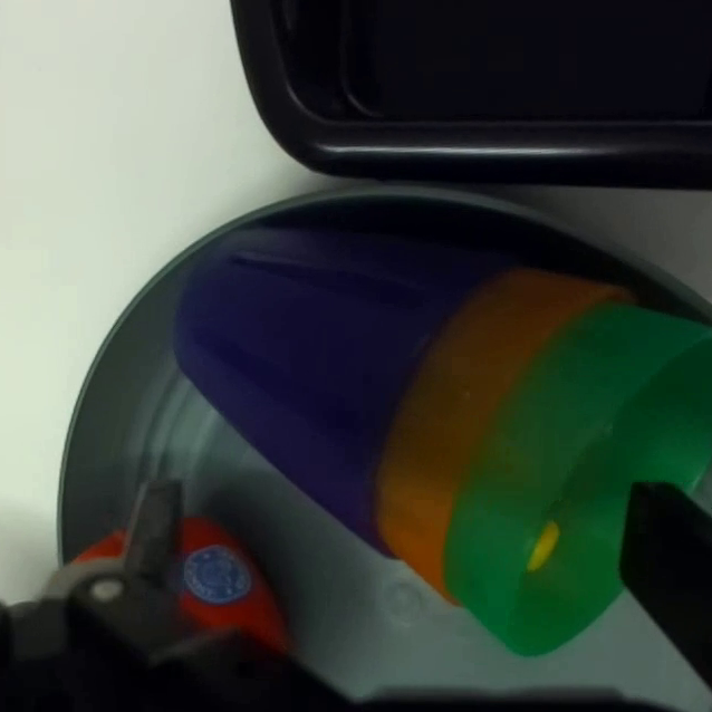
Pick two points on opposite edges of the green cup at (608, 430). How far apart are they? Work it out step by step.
Real size ≈ 7.2 cm
Opposite edges: (477, 617), (686, 320)
Size in the image = √((686 - 477)² + (617 - 320)²) = 363 px
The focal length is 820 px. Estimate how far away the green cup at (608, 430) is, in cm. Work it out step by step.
Depth = focal length × real size / size in the image = 820 × 7.2 / 363 = 16.3 cm
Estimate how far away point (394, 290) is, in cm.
18.4
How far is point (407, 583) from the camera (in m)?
0.253
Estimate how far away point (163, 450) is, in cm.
29.9
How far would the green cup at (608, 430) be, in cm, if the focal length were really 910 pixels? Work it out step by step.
Depth = focal length × real size / size in the image = 910 × 7.2 / 363 = 18.0 cm
